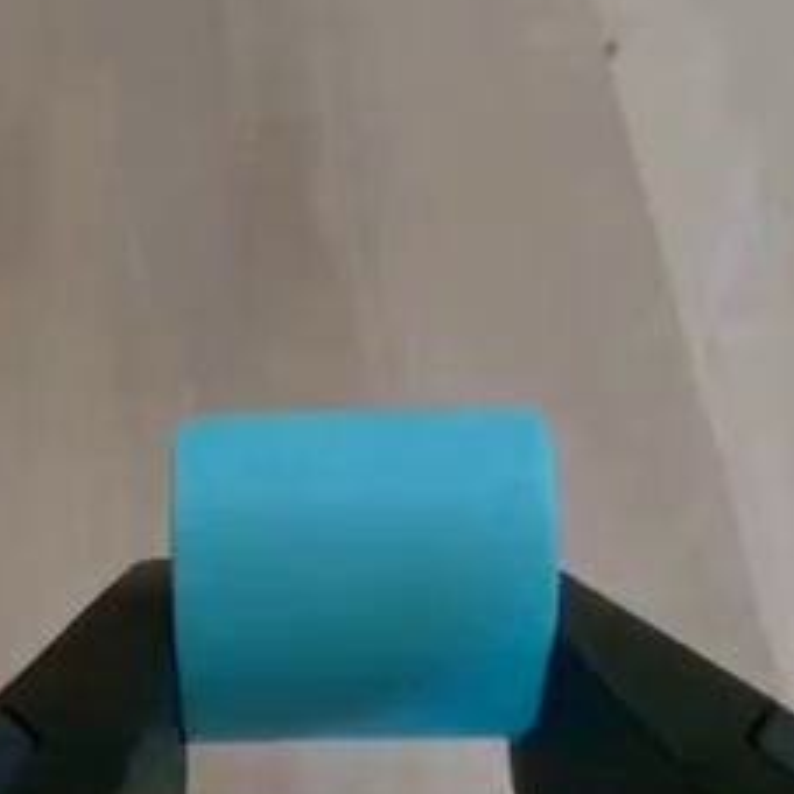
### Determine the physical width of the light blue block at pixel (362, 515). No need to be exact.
3 centimetres.

